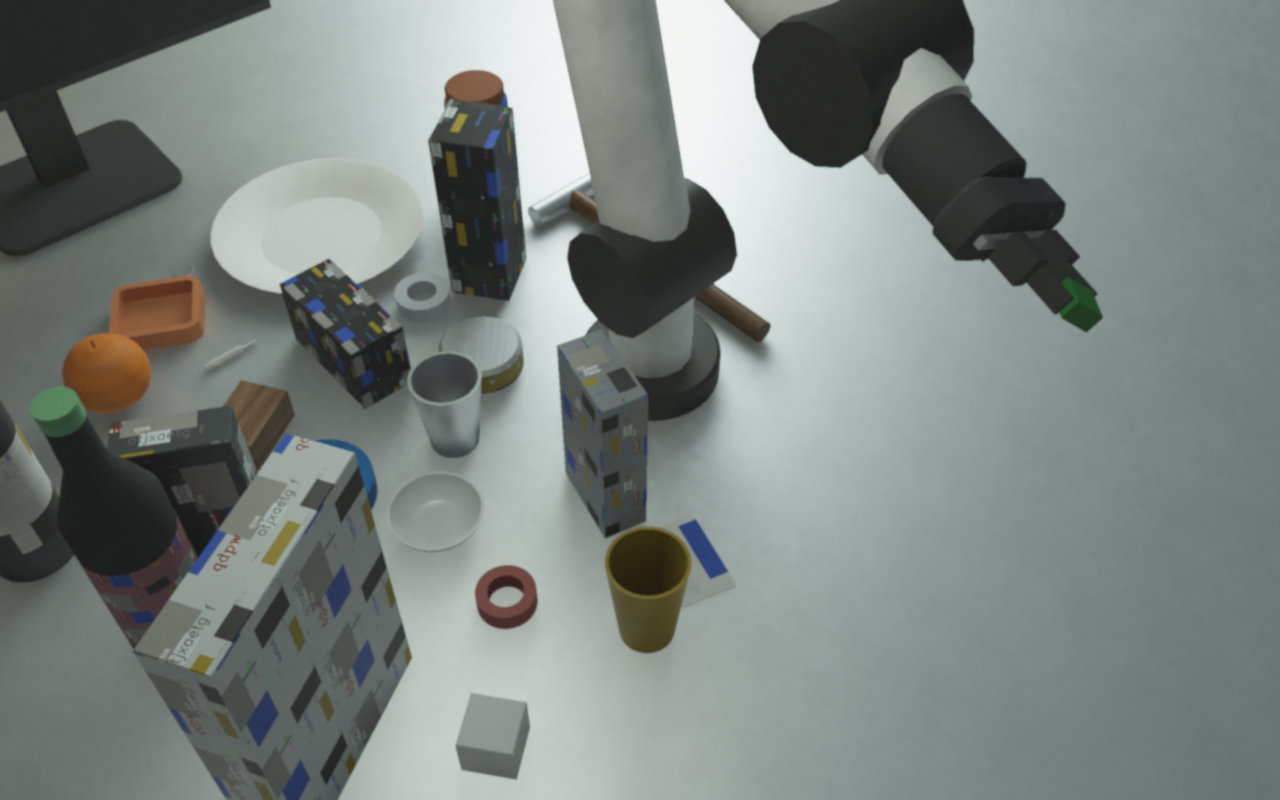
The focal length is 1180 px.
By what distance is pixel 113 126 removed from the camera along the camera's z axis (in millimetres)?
1481

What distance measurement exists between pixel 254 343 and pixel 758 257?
557 millimetres

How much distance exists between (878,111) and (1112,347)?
584 mm

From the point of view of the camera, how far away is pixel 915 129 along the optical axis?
0.788 metres

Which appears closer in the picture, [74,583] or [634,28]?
[634,28]

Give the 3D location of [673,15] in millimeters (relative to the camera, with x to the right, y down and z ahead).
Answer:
(48, -546, 1678)

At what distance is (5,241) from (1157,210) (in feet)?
4.368

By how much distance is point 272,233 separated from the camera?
135.5 centimetres

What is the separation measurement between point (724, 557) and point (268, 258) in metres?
0.634

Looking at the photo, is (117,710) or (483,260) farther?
(483,260)

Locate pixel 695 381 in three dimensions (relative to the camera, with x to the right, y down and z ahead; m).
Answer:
(0.055, -0.018, 1.164)

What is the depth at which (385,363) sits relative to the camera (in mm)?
1164

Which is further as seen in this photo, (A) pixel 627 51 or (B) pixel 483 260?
(B) pixel 483 260

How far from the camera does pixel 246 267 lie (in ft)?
4.269

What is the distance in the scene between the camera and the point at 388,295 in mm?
1294

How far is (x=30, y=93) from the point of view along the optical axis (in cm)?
131.2

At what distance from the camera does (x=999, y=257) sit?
76.4cm
